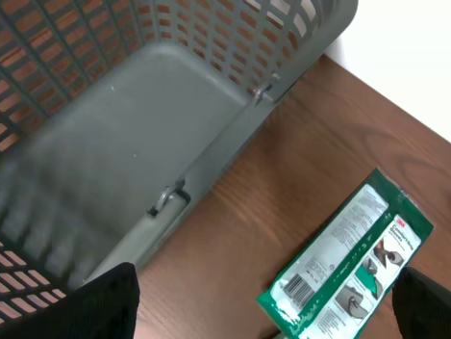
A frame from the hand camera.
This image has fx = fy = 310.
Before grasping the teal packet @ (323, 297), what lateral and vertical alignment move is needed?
Right: 7.4 centimetres / down: 26.7 centimetres
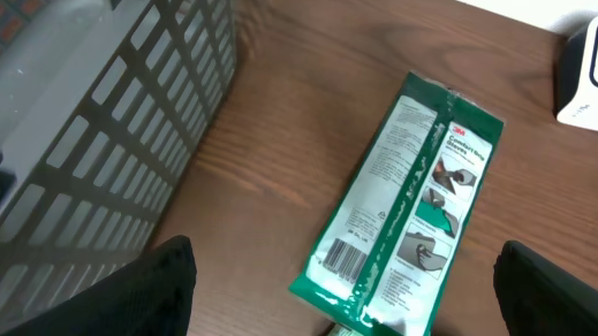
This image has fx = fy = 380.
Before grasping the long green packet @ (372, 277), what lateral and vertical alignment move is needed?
Right: 2.4 centimetres / down: 21.6 centimetres
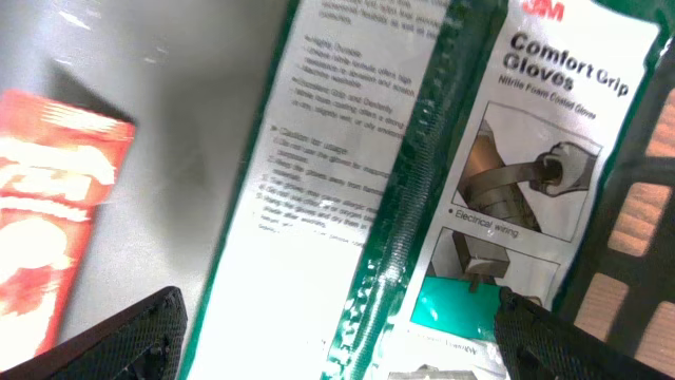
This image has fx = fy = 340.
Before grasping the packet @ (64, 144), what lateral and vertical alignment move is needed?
Left: 10.1 centimetres / up: 3.2 centimetres
